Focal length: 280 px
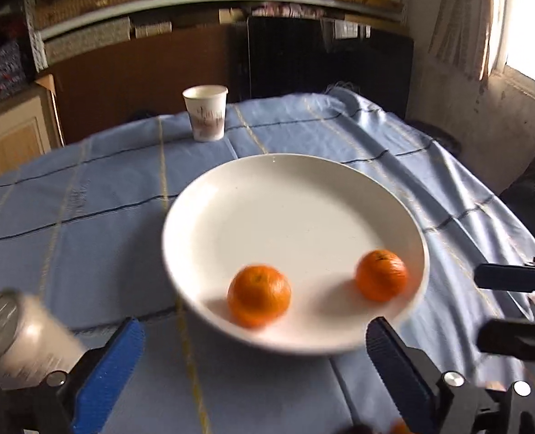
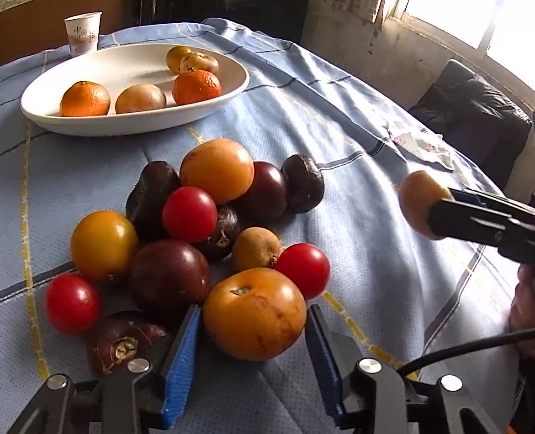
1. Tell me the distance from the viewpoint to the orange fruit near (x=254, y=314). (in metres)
0.100
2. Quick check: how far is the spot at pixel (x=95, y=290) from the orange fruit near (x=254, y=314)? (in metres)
0.077
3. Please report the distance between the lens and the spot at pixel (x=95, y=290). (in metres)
0.110
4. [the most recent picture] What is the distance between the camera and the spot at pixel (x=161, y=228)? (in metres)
0.137
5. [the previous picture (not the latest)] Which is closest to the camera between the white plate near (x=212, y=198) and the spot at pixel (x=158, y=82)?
white plate near (x=212, y=198)
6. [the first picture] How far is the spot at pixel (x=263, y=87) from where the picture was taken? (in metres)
1.171
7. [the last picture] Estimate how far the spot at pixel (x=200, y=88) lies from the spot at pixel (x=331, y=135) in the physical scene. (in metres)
0.149
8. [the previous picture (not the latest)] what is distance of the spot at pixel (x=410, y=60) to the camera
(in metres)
1.279
